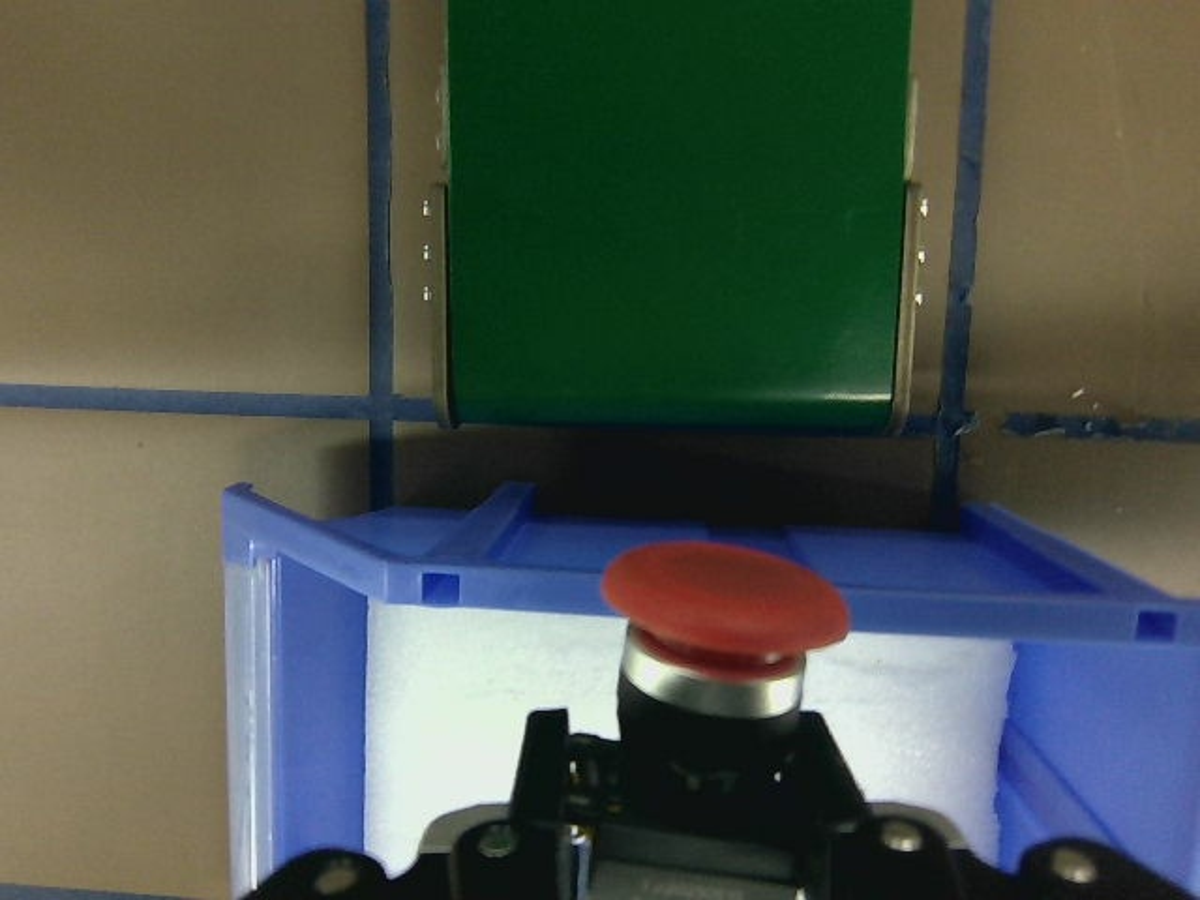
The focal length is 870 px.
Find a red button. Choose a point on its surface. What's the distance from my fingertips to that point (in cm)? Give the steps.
Where the fingertips would meet: at (672, 765), depth ~ 16.0 cm
Red button: at (719, 599), depth ~ 14.0 cm
Ahead = object depth - fingertip depth = 14.0 - 16.0 = -2.0 cm
Right of the fingertips ~ 0.6 cm
Down from the fingertips ~ -3.4 cm
Straight-line distance = sqrt(ahead**2 + right**2 + down**2) = sqrt((-2.0)**2 + 0.6**2 + (-3.4)**2) = 4.0 cm
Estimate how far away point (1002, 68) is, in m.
0.338
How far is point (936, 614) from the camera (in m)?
0.235
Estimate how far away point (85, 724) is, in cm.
38.7
